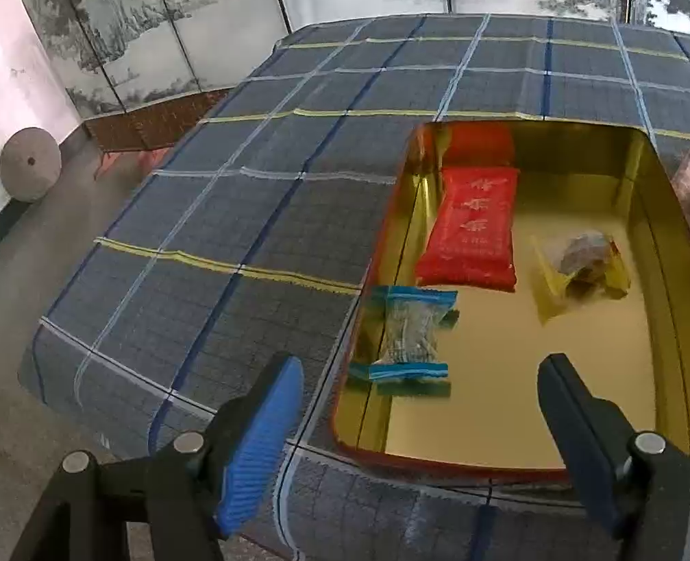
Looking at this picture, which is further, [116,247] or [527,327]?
[116,247]

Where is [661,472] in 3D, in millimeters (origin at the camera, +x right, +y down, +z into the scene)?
(55, 37, 54)

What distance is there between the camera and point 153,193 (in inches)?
17.08

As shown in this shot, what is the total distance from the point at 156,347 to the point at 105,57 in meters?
1.775

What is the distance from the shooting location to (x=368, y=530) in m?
0.181

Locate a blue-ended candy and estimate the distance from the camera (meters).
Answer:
(411, 337), 0.220 meters

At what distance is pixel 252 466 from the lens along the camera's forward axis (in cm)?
8.1

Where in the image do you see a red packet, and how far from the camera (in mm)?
[473, 223], 262 mm

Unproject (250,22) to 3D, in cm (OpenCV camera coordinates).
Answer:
(-34.2, -81.3, 115.5)

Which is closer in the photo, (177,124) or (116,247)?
(116,247)

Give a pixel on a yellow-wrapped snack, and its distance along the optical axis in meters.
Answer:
(577, 268), 0.218 meters

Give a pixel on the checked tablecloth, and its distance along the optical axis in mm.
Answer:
(262, 210), 356 mm

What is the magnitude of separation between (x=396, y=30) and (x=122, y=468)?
0.668 m

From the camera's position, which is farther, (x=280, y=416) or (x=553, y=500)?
(x=553, y=500)

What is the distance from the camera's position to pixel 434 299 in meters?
0.235

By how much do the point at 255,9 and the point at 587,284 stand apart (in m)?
1.299

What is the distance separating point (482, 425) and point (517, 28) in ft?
1.838

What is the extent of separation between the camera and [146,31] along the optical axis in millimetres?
1280

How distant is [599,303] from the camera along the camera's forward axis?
0.721 feet

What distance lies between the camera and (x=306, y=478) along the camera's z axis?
0.206 m

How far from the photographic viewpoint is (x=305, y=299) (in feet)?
0.928
